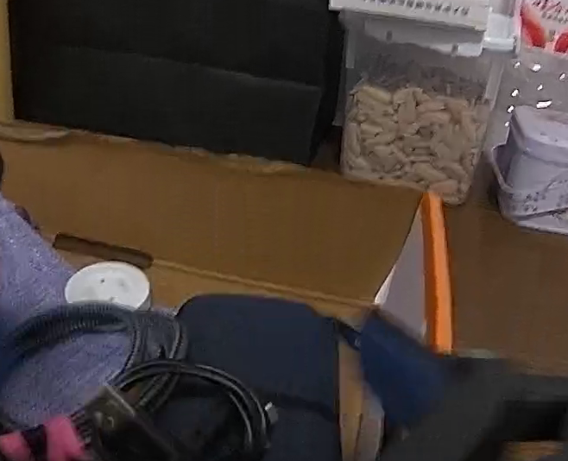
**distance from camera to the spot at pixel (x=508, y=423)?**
8.2 centimeters.

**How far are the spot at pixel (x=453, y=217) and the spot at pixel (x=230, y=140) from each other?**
17.2 centimeters.

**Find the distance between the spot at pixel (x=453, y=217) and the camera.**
43.6 centimeters.

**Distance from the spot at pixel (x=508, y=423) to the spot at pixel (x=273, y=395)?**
15.7 centimeters.

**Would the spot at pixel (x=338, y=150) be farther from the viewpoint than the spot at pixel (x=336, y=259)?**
Yes.

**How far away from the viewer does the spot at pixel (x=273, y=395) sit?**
23.1 centimeters.

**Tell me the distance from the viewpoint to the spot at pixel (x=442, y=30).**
37.7 centimeters.

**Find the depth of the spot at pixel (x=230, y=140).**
47.4 centimeters.

